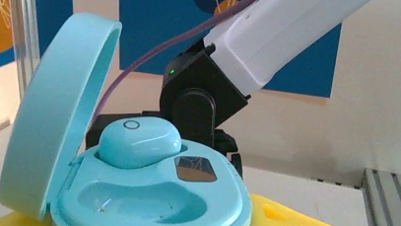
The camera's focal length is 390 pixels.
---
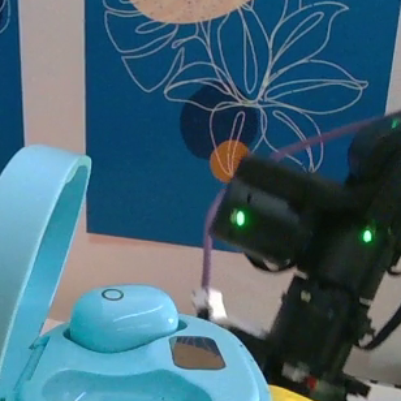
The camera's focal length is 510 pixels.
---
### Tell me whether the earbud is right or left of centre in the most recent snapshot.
left

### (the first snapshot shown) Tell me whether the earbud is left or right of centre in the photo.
left

